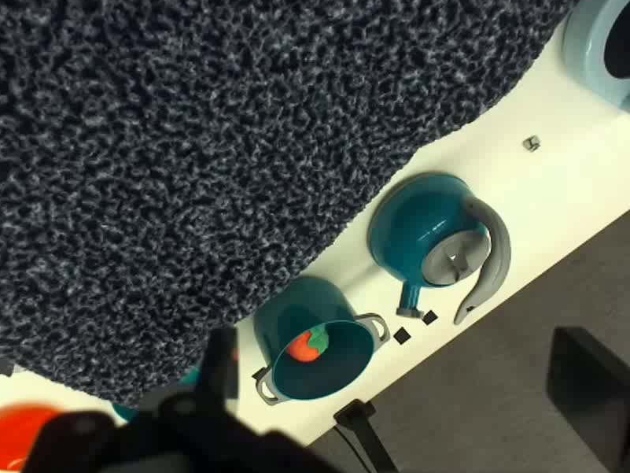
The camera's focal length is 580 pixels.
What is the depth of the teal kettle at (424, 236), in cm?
56.8
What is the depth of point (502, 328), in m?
1.216
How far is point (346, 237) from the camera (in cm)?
60.8
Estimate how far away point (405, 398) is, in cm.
127.0
